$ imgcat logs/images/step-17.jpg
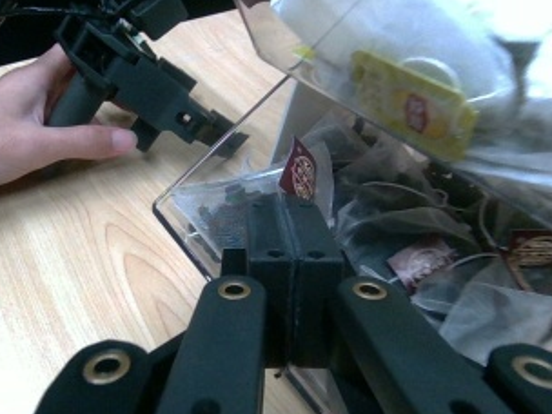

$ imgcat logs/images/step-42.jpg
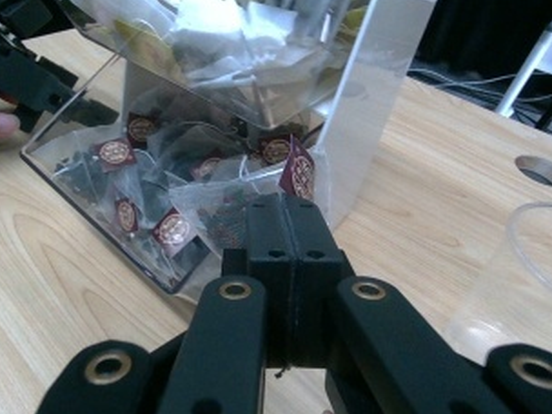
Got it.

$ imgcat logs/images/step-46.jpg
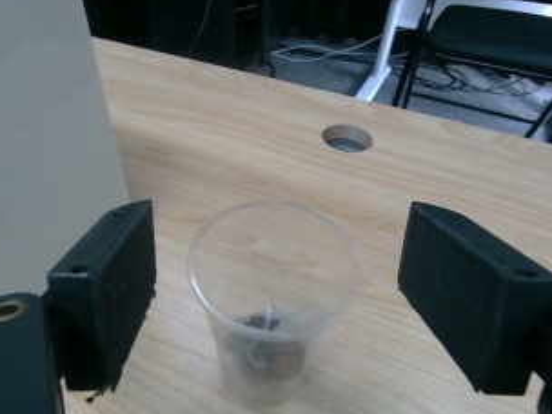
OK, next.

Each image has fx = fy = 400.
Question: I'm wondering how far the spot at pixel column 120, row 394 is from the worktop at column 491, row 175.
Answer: 34.9 centimeters

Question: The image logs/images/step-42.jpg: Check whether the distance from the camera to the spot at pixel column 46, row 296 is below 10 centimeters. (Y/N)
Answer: N

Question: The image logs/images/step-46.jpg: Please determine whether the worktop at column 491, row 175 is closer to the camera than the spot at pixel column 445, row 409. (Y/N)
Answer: N

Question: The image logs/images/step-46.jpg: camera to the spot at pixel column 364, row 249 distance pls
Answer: 29.6 centimeters

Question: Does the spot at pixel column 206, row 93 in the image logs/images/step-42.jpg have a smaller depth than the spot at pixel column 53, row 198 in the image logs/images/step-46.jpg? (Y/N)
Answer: Y

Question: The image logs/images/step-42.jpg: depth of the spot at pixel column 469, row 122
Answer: 46.8 centimeters

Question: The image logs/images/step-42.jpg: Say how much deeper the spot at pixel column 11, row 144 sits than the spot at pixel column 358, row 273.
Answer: 4.3 centimeters

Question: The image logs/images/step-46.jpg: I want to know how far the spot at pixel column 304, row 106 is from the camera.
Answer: 44.7 centimeters

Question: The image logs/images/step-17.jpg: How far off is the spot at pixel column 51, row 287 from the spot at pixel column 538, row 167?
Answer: 22.7 centimeters

